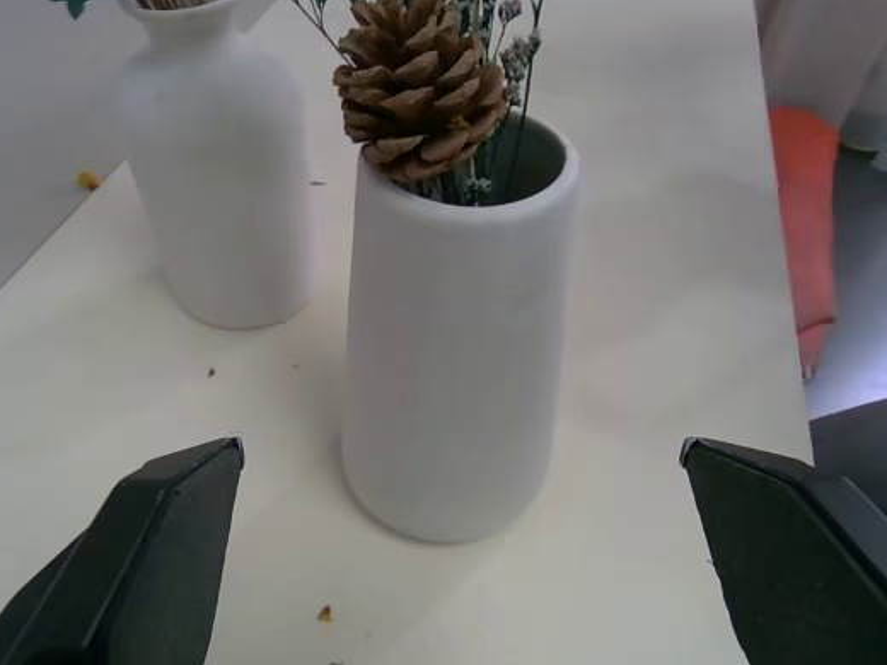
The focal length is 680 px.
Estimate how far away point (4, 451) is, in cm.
28.3
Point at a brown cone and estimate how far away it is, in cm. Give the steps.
Location: (423, 99)
Edges: (345, 127), (471, 37)
Span in the image = sqrt((471 - 345)**2 + (127 - 37)**2) = 155 px
Actual span ~ 3.3 cm
Depth = focal length * actual span / span in the image = 680 * 3.3 / 155 = 14.5 cm
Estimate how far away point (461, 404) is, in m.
0.197
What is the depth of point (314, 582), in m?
0.244
